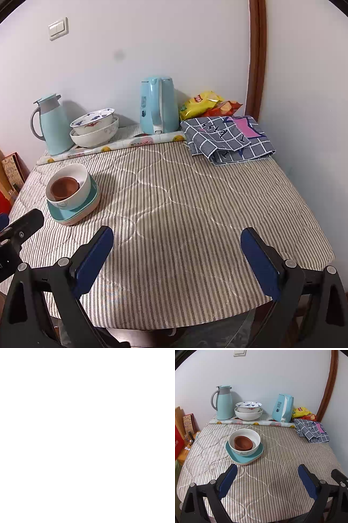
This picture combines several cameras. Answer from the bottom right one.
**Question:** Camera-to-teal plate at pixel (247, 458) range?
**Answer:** 30.4 centimeters

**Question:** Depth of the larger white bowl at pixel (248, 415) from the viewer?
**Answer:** 47.8 centimeters

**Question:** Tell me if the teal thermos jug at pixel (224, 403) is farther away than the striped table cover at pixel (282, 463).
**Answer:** yes

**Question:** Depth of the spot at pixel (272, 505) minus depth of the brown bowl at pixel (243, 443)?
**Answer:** -12.5 centimeters

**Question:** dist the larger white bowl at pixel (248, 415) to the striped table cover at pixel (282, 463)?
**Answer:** 33.0 centimeters

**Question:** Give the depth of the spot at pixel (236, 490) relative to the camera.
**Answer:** 22.1 centimeters

